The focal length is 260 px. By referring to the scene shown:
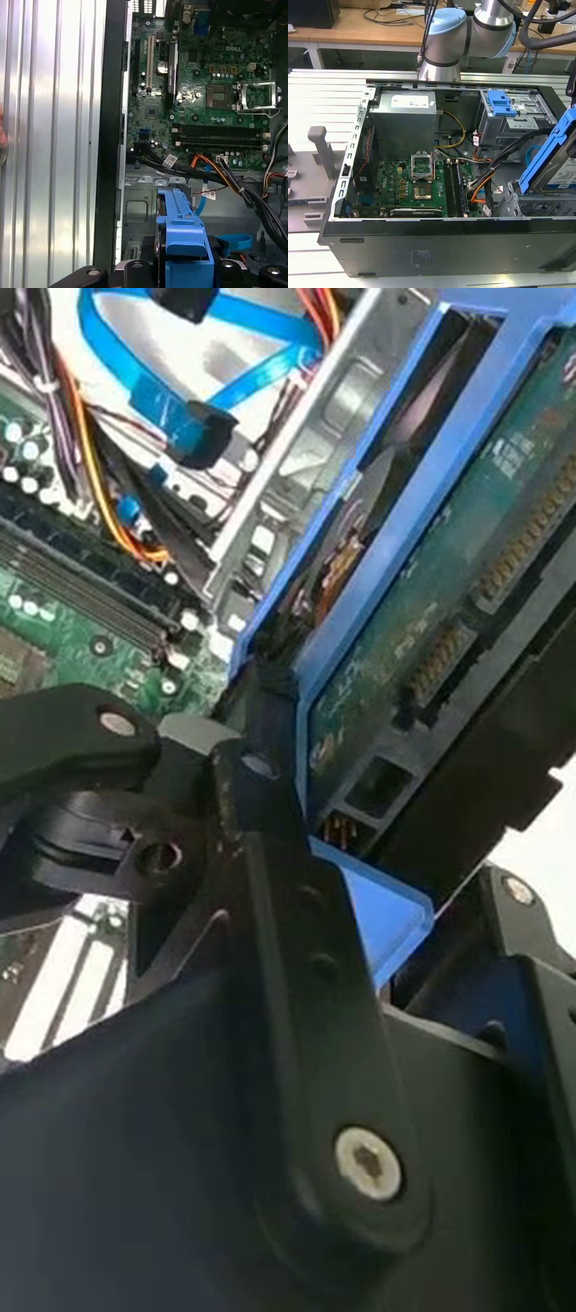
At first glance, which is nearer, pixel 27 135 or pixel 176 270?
pixel 176 270

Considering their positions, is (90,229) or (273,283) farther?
(90,229)

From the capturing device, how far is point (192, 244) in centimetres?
11.3

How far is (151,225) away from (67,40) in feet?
1.121

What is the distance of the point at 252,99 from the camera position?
0.412 metres

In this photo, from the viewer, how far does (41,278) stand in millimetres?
415

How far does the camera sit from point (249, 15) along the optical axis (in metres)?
0.347

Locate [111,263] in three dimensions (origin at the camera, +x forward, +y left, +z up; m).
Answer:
(0.245, 0.032, -0.116)

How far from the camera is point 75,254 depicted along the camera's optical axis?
0.418 meters

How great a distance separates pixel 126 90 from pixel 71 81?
0.688 feet

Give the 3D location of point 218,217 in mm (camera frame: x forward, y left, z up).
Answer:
(411, -123, -122)

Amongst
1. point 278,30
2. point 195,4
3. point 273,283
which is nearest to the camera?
point 273,283

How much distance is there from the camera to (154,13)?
1.356ft

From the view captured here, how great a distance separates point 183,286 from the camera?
110mm

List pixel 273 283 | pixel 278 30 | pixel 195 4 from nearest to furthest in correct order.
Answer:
pixel 273 283
pixel 195 4
pixel 278 30

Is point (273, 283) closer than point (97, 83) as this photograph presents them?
Yes

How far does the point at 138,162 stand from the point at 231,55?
9.20 inches

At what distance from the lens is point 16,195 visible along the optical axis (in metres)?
0.426

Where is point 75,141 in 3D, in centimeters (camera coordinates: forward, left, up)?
(43.2, 11.2, 0.4)

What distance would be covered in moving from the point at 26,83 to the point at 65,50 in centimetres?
8.6

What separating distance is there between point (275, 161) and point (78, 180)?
32.7cm

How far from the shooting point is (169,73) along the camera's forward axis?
0.349 meters
